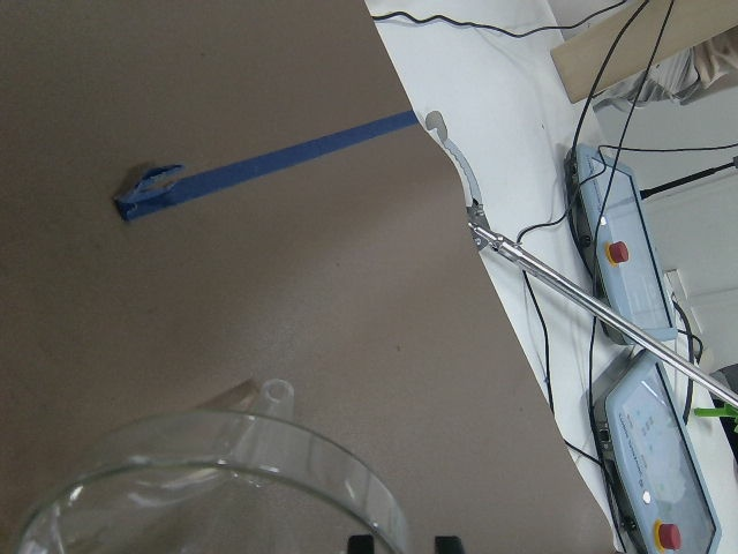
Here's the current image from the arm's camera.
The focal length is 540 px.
* **measured depth of the surface at <460, 287>:** 35.7 centimetres.
* **real distance the surface at <554, 489> to the surface at <460, 287>:** 15.9 centimetres.
* **relative depth the surface at <526, 179> wrt the surface at <554, 489>:** 31.5 centimetres.
* **camera-to-surface at <668, 436> distance:** 73.7 centimetres.
* **the surface at <74, 343> range from camera:** 19.1 centimetres.
